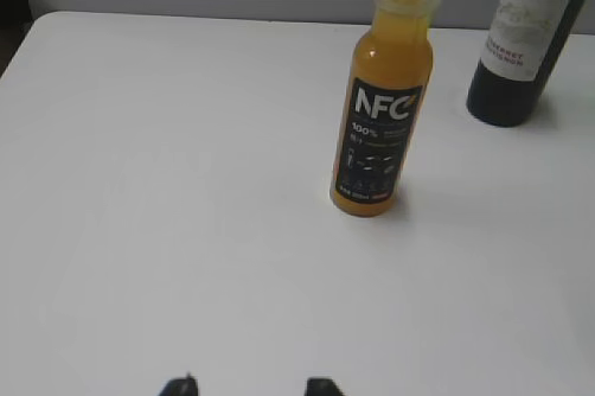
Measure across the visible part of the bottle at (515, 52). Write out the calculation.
True size: about 5.9 cm
Edges: (487, 39), (551, 69)
Size in the image = sqrt((551 - 487)^2 + (69 - 39)^2) = 71 px
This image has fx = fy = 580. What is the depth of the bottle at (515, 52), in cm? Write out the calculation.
Depth = focal length * true size / size in the image = 580 * 5.9 / 71 = 48.2 cm
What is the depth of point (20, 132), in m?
0.554
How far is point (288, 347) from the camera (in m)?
0.393
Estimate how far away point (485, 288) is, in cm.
42.2
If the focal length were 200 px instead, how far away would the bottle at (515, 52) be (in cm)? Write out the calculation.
Depth = focal length * true size / size in the image = 200 * 5.9 / 71 = 16.6 cm
